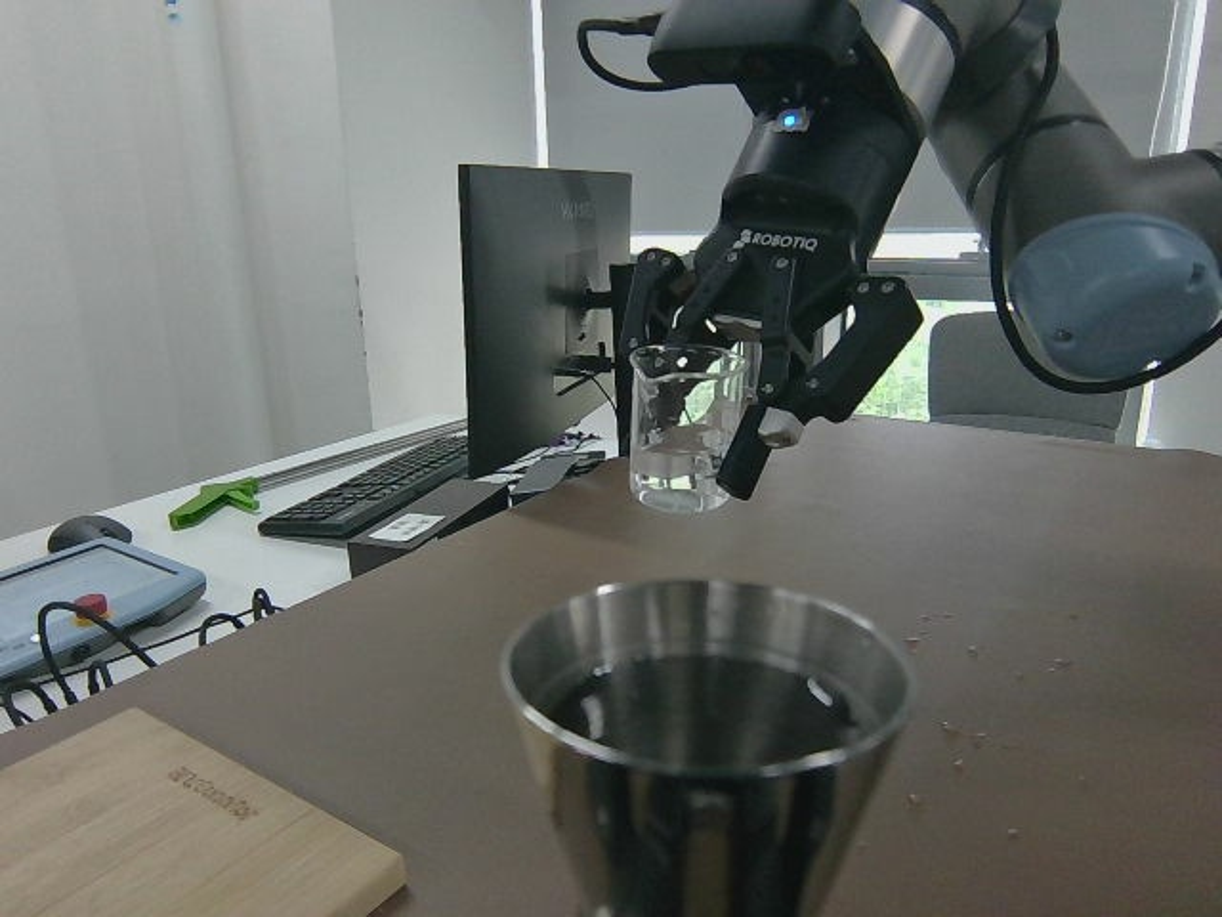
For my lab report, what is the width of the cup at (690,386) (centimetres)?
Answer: 4.3
